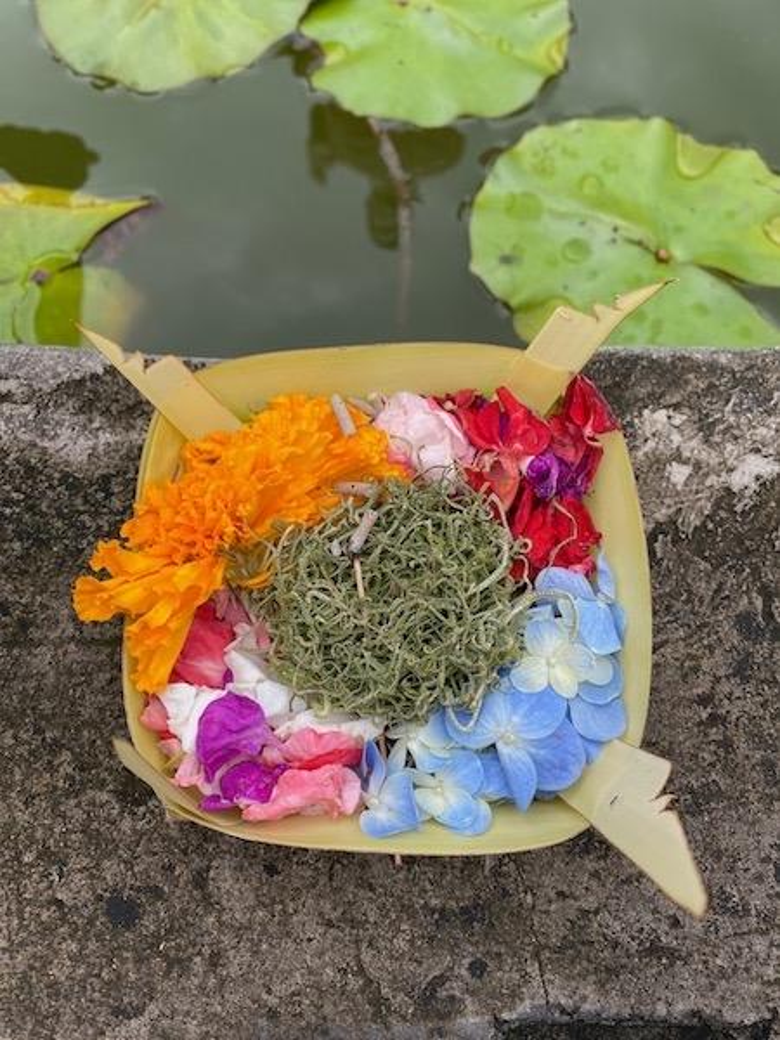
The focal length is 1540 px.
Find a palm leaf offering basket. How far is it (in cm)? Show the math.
Pixel: (623, 541)
Opposite edges: (290, 354), (690, 910)
Size in pixels = √((690 - 290)² + (910 - 354)²) = 685 px
Physical size ≈ 18.5 cm
Depth = focal length × physical size / size in pixels = 1540 × 18.5 / 685 = 41.6 cm
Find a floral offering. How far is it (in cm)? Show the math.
Pixel: (377, 611)
Opposite edges: (80, 616), (611, 579)
Size in pixels = √((611 - 80)² + (616 - 579)²) = 532 px
Physical size ≈ 13.8 cm
Depth = focal length × physical size / size in pixels = 1540 × 13.8 / 532 = 39.9 cm
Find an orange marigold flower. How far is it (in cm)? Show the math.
Pixel: (222, 519)
Opposite edges: (84, 619), (354, 411)
Size in pixels = √((354 - 84)² + (619 - 411)²) = 341 px
Physical size ≈ 8.7 cm
Depth = focal length × physical size / size in pixels = 1540 × 8.7 / 341 = 39.3 cm
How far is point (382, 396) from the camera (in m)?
0.430
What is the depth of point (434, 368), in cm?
43.1
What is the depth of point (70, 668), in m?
0.451
